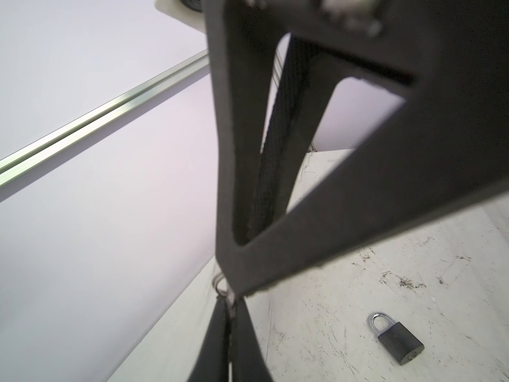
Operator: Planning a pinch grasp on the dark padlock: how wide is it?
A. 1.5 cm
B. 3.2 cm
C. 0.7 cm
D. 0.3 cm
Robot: B.
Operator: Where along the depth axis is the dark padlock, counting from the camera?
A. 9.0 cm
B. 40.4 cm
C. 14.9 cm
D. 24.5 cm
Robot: D.
